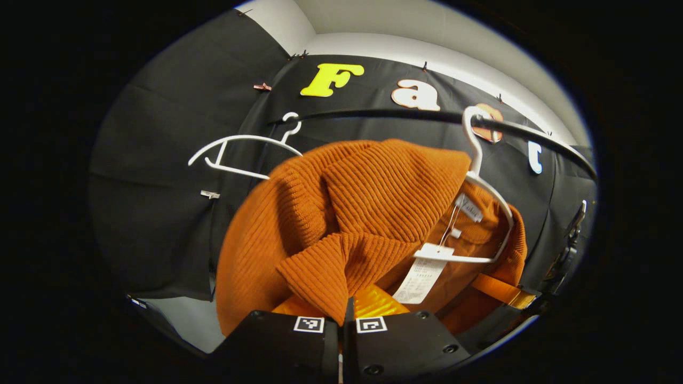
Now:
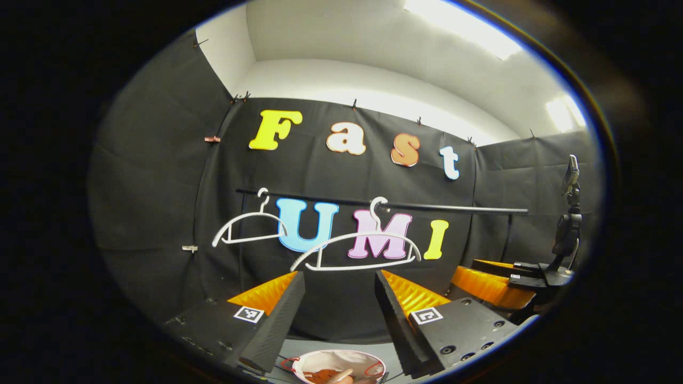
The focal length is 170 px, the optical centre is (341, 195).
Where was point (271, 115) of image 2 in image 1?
[329, 67]
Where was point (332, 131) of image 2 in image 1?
[398, 86]
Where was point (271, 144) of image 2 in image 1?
[325, 91]
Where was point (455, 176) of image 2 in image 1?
[538, 170]
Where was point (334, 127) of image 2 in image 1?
[402, 83]
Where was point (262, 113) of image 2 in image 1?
[319, 65]
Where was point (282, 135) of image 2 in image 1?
[338, 84]
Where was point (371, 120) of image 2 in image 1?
[446, 83]
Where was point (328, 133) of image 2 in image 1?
[394, 87]
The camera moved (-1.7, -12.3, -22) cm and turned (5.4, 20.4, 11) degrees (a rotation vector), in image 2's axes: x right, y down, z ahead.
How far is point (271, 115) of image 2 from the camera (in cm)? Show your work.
In image 1: (329, 67)
Lens distortion: too large to triangulate
Estimated depth ~ 88.3 cm
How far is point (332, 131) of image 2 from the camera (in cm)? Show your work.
In image 1: (398, 86)
Lens distortion: too large to triangulate
Estimated depth ~ 92.5 cm
